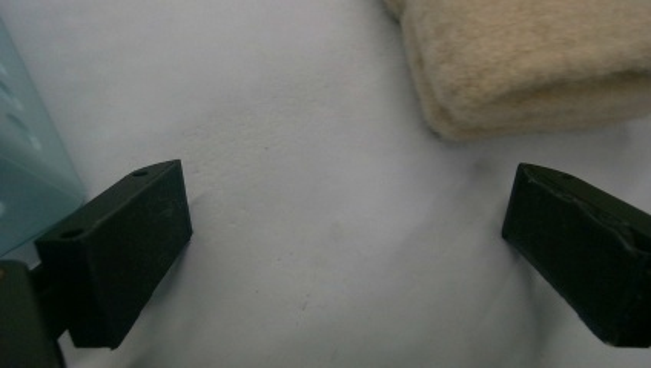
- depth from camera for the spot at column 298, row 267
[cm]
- 9 cm
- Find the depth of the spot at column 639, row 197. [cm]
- 10 cm
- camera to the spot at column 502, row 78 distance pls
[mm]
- 84 mm
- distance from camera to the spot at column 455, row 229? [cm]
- 10 cm
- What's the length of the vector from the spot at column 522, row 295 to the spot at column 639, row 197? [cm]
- 5 cm
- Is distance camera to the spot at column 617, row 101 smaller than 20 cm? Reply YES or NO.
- YES
